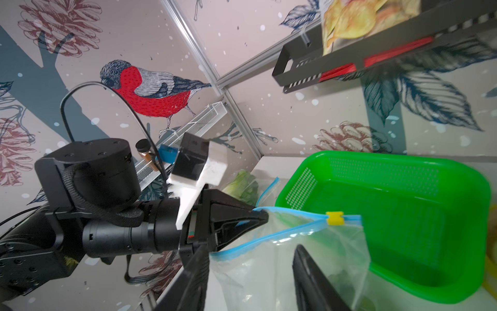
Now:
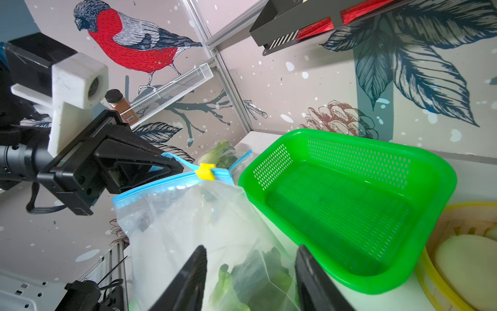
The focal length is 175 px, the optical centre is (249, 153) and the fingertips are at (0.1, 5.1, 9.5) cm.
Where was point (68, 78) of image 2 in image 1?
[216, 165]
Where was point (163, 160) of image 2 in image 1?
[255, 214]
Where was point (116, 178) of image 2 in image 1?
[216, 237]
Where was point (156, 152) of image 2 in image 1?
[249, 208]
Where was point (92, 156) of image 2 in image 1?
[210, 222]
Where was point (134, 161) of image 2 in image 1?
[236, 219]
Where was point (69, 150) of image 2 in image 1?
[189, 220]
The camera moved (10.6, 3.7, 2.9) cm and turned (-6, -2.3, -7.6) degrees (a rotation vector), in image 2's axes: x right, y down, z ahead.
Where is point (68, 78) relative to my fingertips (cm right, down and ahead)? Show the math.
Same point in image 1: (216, 165)
Lens distortion: small
Corrected for the turn = (216, 165) rotated by (6, 2.3, 7.6) degrees = (223, 143)
Parallax in x = 223 − 68 = 155 px
Pixels from centre = 223 − 249 = -26 px
Depth = (focal length × move right − pixels from centre × move ahead) / parallax = (175 × 10.6 − (-26) × 2.9) / 155 = (1855 − (-75.4)) / 155 = 1930.4 / 155 = 12.5 cm
Right of the camera ≈ -13.0 cm
Down from the camera ≈ -5.0 cm
Offset = (right, down, depth) − fingertips = (-13.0, -5.0, 12.5) − (0.1, 5.1, 9.5) = (-13.1, -10.1, 3.0) cm
Between the fingers? no
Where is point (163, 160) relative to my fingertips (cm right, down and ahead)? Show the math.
Same point in image 1: (255, 214)
Lens distortion: small
Corrected for the turn = (255, 214) rotated by (6, 2.3, 7.6) degrees = (255, 195)
Parallax in x = 255 − 163 = 92 px
Pixels from centre = 255 − 249 = 6 px
Depth = (focal length × move right − pixels from centre × move ahead) / parallax = (175 × 10.6 − 6 × 2.9) / 92 = (1855 − 17.4) / 92 = 1837.6 / 92 = 20.0 cm
Right of the camera = (x − centre x) × depth / focal length = (163 − 249) × 20.0 / 175 = -9.8 cm
Down from the camera = (y − centre y) × depth / focal length = (160 − 153) × 20.0 / 175 = 0.8 cm
Offset = (right, down, depth) − fingertips = (-9.8, 0.8, 20.0) − (0.1, 5.1, 9.5) = (-9.9, -4.3, 10.5) cm
Between the fingers? no
